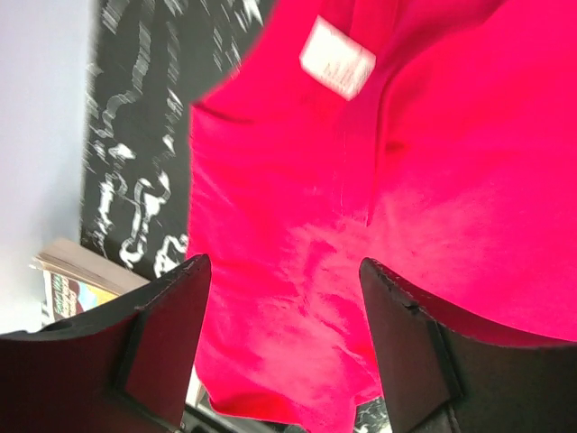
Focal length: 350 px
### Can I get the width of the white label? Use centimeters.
2.8

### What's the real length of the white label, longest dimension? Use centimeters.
4.0

